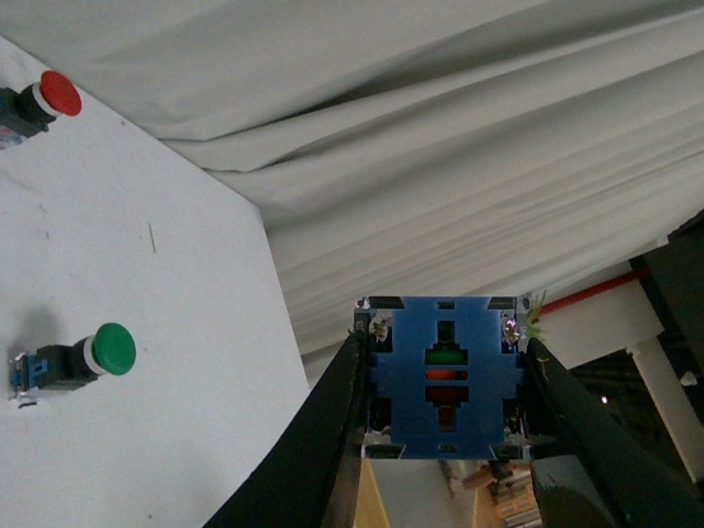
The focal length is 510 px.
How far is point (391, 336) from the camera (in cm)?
9.4
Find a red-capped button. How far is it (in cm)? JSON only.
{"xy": [57, 89], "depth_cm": 40.1}
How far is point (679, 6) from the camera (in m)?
0.68
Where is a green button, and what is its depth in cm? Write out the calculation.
Location: (115, 349)
Edges: (114, 323), (114, 373)
Span in pixels = 373 - 323 = 50 px
Actual span ≈ 3.5 cm
Depth = focal length × actual span / span in pixels = 510 × 3.5 / 50 = 35.7 cm
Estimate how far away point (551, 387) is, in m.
0.08
